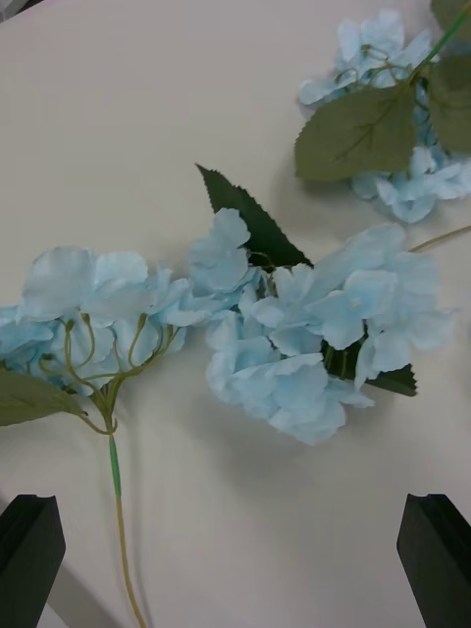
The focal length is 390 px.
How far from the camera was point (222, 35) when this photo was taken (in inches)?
14.25

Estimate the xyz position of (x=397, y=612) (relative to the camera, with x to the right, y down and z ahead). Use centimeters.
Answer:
(11.2, 20.4, 25.9)

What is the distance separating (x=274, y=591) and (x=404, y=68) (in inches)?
16.33

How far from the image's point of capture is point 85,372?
0.767 feet

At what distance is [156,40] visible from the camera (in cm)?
34.9

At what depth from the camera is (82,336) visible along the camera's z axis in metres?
0.226

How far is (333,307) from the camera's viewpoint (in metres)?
0.217

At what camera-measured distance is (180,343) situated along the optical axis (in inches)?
10.37

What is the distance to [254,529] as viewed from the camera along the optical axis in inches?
10.19

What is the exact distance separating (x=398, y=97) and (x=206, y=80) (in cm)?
16.7

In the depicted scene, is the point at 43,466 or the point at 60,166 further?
the point at 60,166

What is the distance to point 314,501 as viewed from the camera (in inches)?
10.60

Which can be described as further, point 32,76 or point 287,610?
point 32,76

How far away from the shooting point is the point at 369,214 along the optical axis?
336mm

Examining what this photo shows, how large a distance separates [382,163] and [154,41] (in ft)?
0.772

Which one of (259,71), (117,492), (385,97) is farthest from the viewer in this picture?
(259,71)

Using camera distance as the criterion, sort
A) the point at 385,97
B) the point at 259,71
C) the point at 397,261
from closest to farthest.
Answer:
the point at 397,261 < the point at 385,97 < the point at 259,71

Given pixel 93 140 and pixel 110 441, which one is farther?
pixel 93 140

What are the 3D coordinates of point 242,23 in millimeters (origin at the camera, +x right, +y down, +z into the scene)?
(9, -283, 369)

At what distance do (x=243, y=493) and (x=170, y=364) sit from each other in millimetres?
103

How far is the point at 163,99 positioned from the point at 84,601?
38.0 centimetres

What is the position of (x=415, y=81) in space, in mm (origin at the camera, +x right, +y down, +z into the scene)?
(137, -175, 286)

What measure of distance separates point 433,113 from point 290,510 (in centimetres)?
32.4
